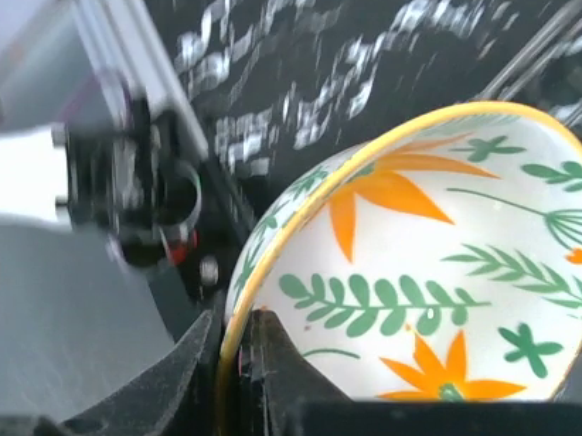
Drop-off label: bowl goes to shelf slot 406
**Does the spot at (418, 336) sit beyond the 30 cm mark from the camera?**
No

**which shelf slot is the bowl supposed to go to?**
Slot 406

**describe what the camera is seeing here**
A dark gripper is at the rim of a tilted white bowl with a floral pattern, with a blurry dark-and-white patterned surface and some equipment behind it.

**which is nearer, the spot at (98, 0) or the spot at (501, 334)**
The spot at (501, 334)

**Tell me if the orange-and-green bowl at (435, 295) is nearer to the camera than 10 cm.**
No

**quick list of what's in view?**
Floral bowl, dark gripper, blurry black-and-white equipment, dark patterned surface

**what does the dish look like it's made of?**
Glazed ceramic, by the look of it

